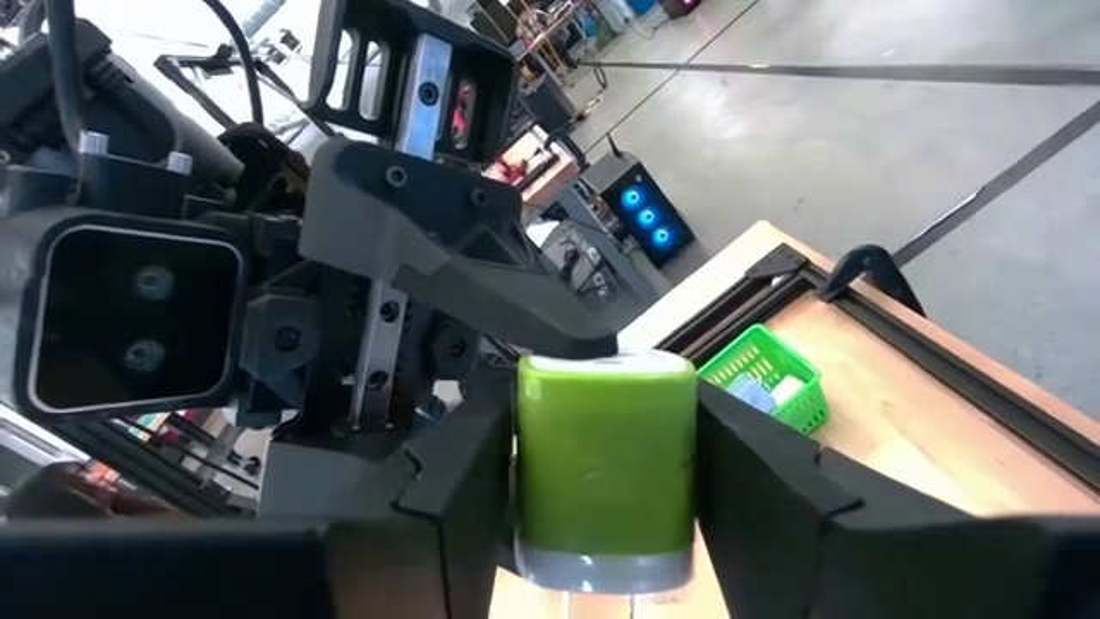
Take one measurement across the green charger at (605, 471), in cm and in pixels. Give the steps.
Physical size ≈ 2.8 cm
Opposite edges: (519, 471), (694, 473)
Apparent size = √((694 - 519)² + (473 - 471)²) = 175 px
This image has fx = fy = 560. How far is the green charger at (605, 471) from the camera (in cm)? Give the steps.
Distance from the camera = focal length × physical size / apparent size = 560 × 2.8 / 175 = 9.0 cm
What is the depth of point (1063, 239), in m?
1.39
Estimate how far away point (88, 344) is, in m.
0.13
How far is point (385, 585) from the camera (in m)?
0.05
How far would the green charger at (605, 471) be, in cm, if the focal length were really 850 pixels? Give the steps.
Distance from the camera = focal length × physical size / apparent size = 850 × 2.8 / 175 = 13.6 cm
